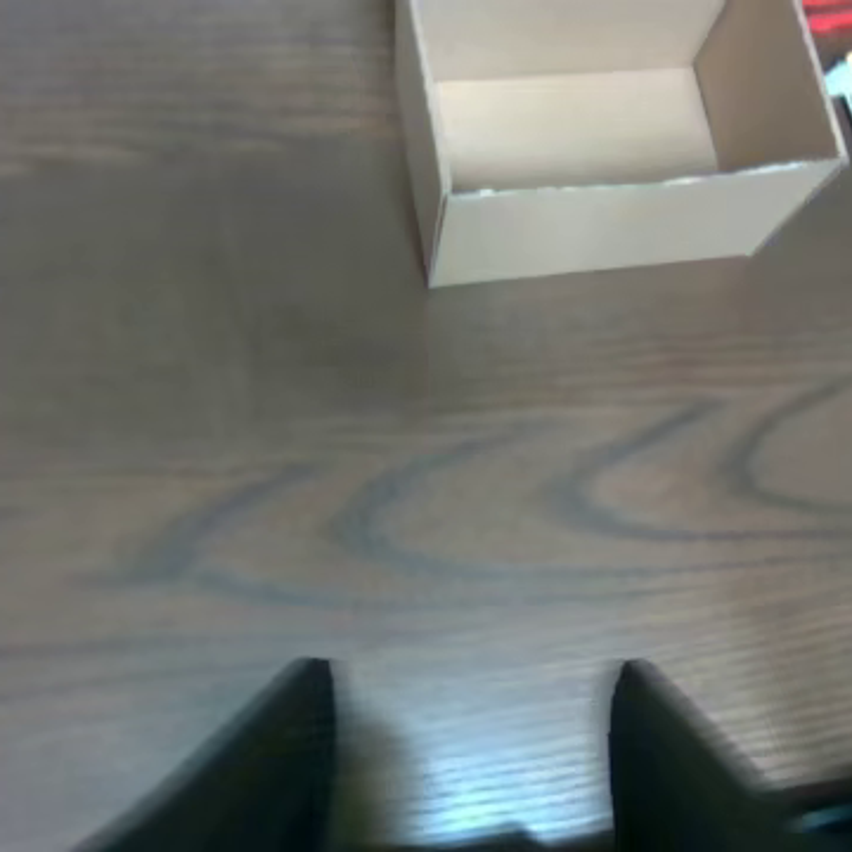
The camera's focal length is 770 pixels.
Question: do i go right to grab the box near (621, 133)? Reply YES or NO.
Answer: YES

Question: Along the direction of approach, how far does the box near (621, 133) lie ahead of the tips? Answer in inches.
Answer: 16.4in

